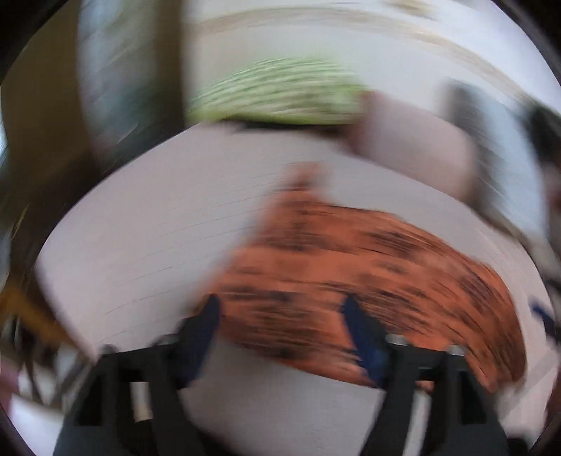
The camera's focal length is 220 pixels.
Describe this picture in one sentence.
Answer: A blurry view past dark gripper fingers shows an orange patterned cloth spread on a pale bed, with several pillows at the far end.
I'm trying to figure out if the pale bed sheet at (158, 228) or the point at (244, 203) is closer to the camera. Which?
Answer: the pale bed sheet at (158, 228)
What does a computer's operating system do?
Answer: It manages the computer's hardware and lets other programs run on it.
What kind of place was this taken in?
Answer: A bedroom
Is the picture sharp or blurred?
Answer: Quite blurred
